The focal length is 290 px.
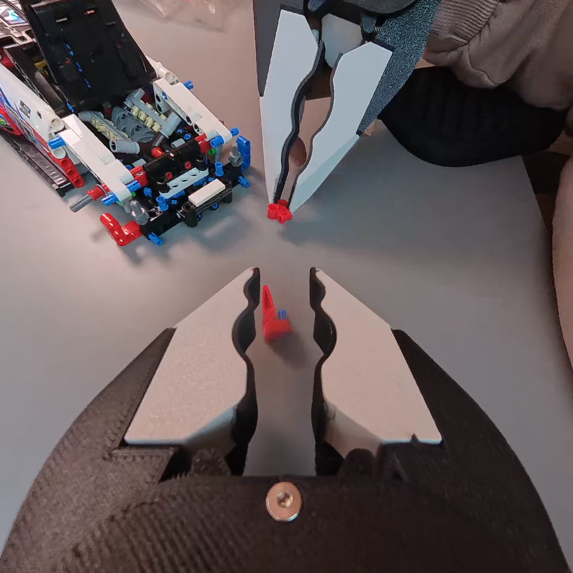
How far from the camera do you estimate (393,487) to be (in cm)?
5.1

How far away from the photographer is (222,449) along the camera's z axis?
6.9 cm

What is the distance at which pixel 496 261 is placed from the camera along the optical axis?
225 millimetres

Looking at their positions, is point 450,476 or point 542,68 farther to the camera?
point 542,68

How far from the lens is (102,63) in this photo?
185 mm

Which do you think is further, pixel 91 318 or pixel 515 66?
pixel 515 66

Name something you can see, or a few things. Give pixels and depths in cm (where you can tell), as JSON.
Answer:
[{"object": "grey tabletop", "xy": [30, 309], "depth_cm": 17.0}, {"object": "part-built lego car", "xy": [94, 127]}, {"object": "blue pin", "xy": [283, 314], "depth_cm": 16.9}, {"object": "beige sleeve", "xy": [543, 24], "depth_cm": 23.8}, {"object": "small red connector", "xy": [278, 212], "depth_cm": 20.7}]

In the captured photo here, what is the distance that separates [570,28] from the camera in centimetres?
23.9

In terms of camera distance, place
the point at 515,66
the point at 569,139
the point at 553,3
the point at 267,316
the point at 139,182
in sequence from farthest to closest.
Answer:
the point at 569,139 → the point at 515,66 → the point at 553,3 → the point at 139,182 → the point at 267,316

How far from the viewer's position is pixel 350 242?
0.219 m

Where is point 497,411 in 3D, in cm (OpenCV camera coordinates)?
(12.3, 7.4, 16.9)

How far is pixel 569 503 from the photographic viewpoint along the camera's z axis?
0.149 metres

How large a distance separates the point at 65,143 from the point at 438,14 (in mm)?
275

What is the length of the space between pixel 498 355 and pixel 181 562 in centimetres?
21.0

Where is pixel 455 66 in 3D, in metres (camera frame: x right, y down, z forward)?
(0.146, -0.189, 0.265)

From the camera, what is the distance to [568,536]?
0.464ft

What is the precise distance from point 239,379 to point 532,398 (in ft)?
0.635

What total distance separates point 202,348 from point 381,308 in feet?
0.457
